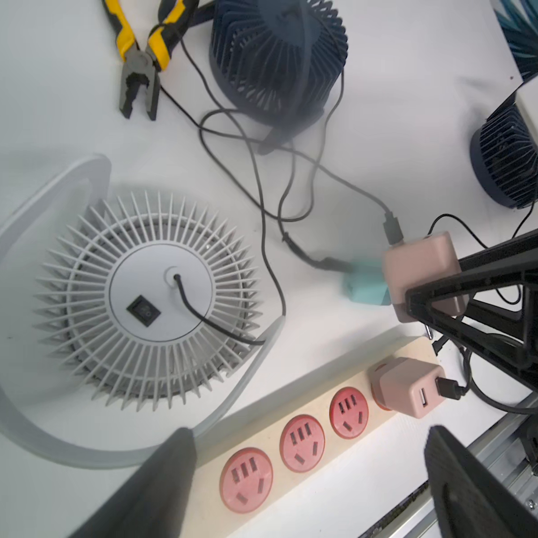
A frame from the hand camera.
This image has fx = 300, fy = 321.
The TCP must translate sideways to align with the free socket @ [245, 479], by 1.7 in left.
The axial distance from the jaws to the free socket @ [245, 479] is 2.4 in.
